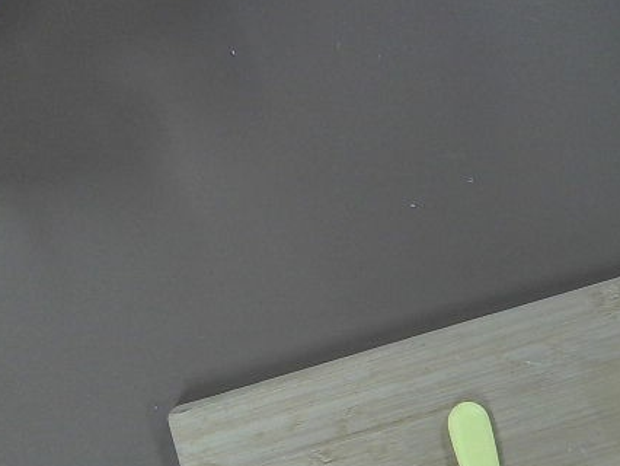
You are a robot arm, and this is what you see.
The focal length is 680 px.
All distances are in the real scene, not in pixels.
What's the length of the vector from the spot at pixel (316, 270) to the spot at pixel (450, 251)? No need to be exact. 8 cm.
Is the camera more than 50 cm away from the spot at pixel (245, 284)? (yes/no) No.
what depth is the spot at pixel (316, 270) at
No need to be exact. 38 cm.
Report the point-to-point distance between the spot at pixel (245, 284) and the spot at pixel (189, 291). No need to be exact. 3 cm.
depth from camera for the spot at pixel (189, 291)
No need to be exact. 38 cm.
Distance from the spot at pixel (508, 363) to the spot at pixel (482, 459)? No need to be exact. 5 cm.
